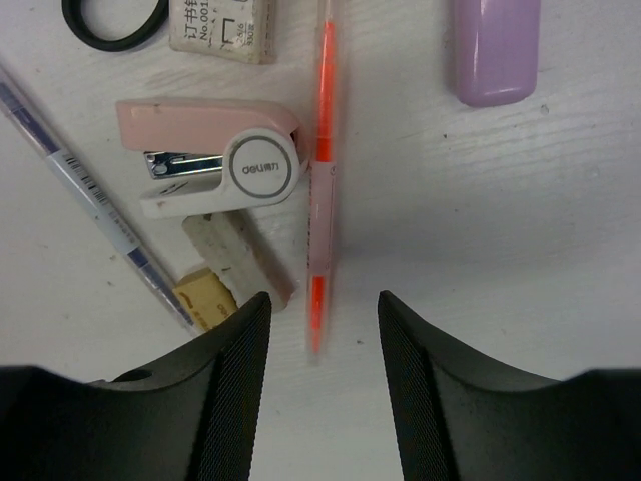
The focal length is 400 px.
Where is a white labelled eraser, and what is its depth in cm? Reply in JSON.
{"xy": [220, 25], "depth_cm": 12.1}
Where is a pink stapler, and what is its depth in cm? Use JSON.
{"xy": [215, 155], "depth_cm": 13.7}
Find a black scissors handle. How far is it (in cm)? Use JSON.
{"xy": [115, 20], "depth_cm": 13.7}
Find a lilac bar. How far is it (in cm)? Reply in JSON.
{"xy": [496, 50], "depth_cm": 11.6}
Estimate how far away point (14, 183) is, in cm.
17.1
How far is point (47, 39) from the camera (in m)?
0.143
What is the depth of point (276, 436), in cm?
22.4
